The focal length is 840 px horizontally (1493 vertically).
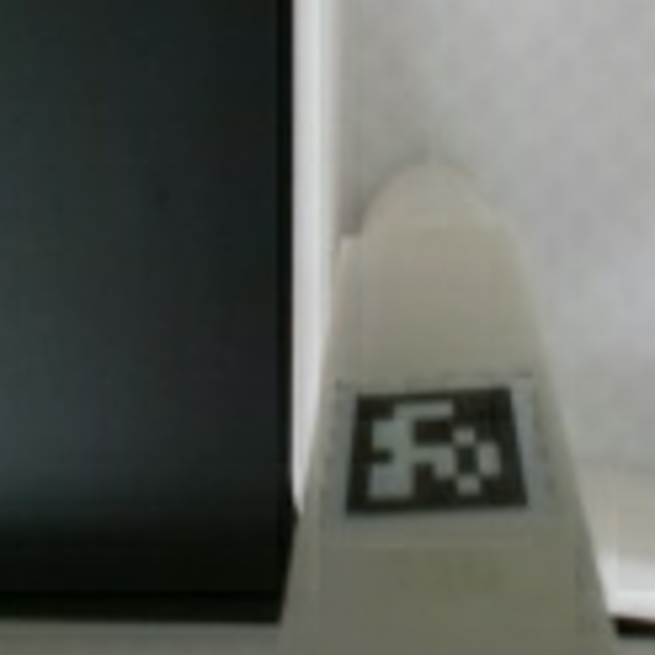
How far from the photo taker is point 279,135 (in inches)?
7.14

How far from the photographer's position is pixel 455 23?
16.9 centimetres

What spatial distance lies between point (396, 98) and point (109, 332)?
7.2 centimetres

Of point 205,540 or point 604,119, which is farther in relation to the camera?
point 205,540

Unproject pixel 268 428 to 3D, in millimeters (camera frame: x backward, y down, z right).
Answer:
(-193, 13, -13)

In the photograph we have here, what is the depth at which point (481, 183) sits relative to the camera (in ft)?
0.572

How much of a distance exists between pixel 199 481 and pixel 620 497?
0.095 m

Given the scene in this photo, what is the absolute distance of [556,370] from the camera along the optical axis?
18.0cm

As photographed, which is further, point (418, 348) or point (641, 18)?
point (641, 18)

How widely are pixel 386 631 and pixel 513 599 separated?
0.50 inches

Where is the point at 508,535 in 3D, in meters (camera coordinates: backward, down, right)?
(-0.087, 0.012, 0.019)

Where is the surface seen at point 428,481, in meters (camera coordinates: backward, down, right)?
(-0.096, 0.010, 0.012)

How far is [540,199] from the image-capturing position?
0.174 meters

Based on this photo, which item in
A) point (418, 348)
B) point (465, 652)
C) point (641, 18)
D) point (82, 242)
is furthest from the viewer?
point (82, 242)

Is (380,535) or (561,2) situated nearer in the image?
(380,535)

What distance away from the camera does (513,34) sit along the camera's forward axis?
0.168m

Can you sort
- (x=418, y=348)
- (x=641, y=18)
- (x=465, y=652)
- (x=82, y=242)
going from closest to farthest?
(x=465, y=652), (x=418, y=348), (x=641, y=18), (x=82, y=242)

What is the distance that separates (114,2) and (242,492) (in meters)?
0.066

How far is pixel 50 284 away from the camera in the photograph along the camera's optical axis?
0.192 meters

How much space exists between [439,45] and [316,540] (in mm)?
94

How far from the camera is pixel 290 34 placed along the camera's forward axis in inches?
6.94

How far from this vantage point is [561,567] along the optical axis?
8.3 centimetres

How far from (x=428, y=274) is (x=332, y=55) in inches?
1.87
